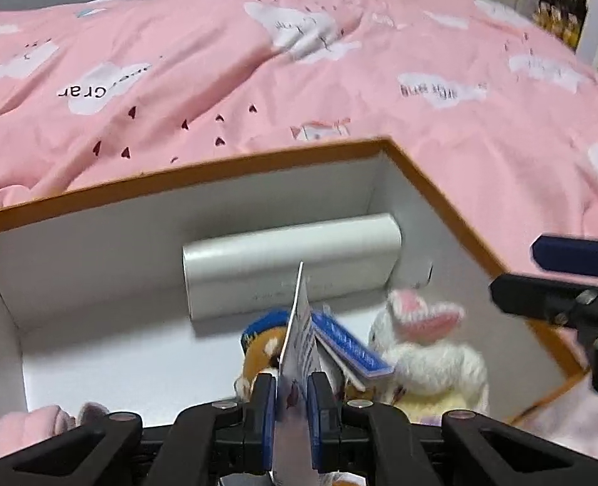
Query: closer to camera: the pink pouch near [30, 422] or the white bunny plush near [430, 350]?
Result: The pink pouch.
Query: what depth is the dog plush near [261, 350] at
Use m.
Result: 0.262 meters.
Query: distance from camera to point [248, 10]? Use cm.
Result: 70.6 centimeters.
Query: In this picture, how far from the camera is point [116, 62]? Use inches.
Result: 23.3 inches.
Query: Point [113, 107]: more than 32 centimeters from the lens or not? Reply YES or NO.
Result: YES.
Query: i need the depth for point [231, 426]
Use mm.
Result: 100 millimeters.
